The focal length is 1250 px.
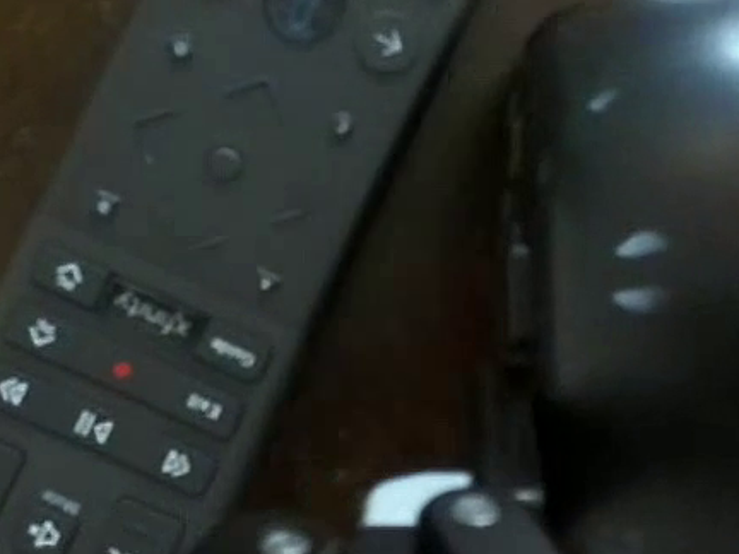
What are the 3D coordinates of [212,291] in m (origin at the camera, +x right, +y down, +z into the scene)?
(-0.023, 0.002, 0.185)

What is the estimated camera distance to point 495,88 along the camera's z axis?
213 mm

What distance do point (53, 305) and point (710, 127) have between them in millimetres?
95

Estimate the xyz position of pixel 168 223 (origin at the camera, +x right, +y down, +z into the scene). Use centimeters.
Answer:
(-2.9, -0.8, 18.5)

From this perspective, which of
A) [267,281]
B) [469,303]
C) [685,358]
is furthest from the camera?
[469,303]

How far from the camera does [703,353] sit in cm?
15.5

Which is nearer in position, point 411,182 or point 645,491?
point 645,491

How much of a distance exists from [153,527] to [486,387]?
0.055 meters

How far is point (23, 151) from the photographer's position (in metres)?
0.207

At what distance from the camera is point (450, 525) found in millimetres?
122

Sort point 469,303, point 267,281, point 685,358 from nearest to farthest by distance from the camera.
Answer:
point 685,358
point 267,281
point 469,303

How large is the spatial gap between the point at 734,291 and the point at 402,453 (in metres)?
0.070

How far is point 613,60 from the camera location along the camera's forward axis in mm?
165

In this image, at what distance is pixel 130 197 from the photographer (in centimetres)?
18.5

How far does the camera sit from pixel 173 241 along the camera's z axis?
0.608ft

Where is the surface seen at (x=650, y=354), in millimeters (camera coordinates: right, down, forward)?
(36, 10, 156)

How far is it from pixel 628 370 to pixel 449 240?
0.194 ft

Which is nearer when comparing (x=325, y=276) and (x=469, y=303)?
(x=325, y=276)

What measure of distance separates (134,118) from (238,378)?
0.041 metres

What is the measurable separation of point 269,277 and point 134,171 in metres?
0.025

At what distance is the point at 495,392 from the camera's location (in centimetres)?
15.5

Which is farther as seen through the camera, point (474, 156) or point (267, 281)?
point (474, 156)

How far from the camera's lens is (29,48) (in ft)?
0.684
